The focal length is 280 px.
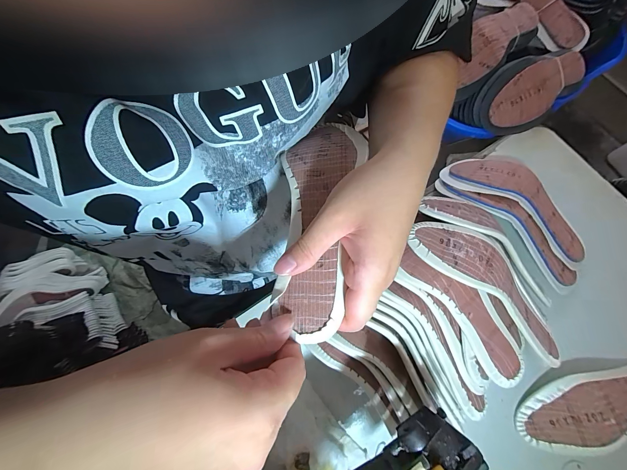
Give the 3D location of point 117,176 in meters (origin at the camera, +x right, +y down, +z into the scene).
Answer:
(-0.113, -0.034, 0.160)

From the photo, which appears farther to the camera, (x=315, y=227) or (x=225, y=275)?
(x=225, y=275)

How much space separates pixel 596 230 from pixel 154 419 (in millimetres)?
584

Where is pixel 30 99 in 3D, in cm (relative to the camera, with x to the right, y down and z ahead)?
(-13.0, -6.2, 12.7)

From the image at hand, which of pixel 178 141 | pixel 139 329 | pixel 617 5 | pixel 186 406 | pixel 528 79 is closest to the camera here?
pixel 186 406

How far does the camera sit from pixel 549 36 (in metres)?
0.515

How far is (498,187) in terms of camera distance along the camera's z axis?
0.392 metres

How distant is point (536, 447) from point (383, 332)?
0.236 m

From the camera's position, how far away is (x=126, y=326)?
104.7cm

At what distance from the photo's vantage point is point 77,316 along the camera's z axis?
883 mm

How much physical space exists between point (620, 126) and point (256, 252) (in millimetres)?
1949

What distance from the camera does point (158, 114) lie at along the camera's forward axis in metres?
0.173

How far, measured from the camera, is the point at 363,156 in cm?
23.4

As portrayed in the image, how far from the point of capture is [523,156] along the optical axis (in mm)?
451

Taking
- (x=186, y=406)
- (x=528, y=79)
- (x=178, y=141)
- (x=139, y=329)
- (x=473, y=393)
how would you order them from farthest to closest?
(x=139, y=329), (x=528, y=79), (x=473, y=393), (x=178, y=141), (x=186, y=406)

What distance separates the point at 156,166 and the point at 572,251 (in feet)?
1.702

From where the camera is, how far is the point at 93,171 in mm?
152

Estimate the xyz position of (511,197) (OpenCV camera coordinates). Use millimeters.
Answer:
(273, -52, 383)

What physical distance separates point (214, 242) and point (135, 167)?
0.106 metres

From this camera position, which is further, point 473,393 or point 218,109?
point 473,393

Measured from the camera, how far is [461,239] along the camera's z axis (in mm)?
310

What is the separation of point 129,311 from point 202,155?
45.52 inches

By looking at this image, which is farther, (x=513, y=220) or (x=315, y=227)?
(x=513, y=220)
